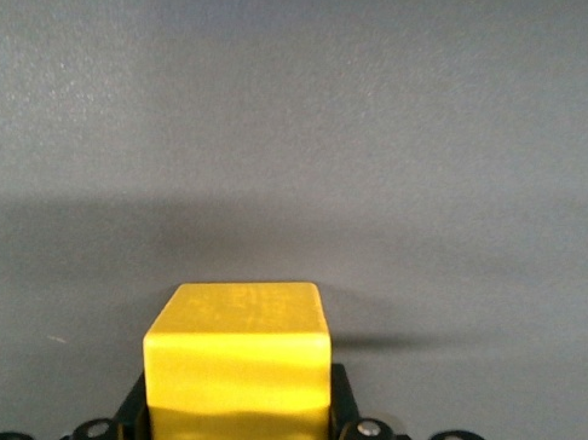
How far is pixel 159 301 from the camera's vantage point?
0.16 meters

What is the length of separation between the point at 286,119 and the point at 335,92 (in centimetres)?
1.8

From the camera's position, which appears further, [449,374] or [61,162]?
[449,374]

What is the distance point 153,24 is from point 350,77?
0.07m

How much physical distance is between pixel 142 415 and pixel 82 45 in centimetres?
11.6

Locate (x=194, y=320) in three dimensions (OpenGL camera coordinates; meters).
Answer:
(-0.028, -0.028, -0.130)

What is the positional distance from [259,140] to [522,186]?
0.09 m

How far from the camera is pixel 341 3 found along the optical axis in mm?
152

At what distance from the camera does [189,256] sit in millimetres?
160

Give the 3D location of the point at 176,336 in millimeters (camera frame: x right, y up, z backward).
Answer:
(-31, -31, -121)

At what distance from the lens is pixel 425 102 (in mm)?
158

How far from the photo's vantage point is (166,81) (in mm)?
151

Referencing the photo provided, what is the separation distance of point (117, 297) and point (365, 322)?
8.8 centimetres

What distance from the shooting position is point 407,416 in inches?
6.88

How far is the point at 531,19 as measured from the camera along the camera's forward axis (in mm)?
157

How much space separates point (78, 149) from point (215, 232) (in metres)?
0.05

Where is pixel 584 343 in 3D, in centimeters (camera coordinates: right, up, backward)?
(10.6, -4.5, -17.5)

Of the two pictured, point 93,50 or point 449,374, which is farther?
point 449,374

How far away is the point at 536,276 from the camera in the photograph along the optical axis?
170 mm

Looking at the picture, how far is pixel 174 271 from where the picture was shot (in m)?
0.16
